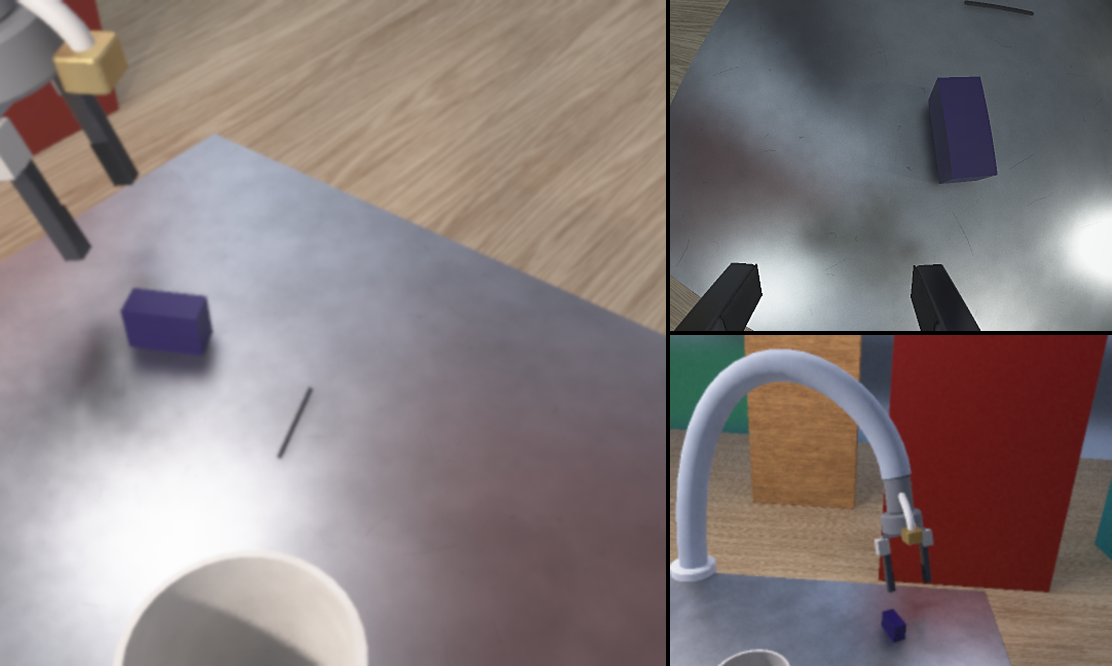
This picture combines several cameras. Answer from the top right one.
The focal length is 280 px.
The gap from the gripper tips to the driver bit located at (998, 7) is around 21 cm.
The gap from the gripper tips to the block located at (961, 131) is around 9 cm.
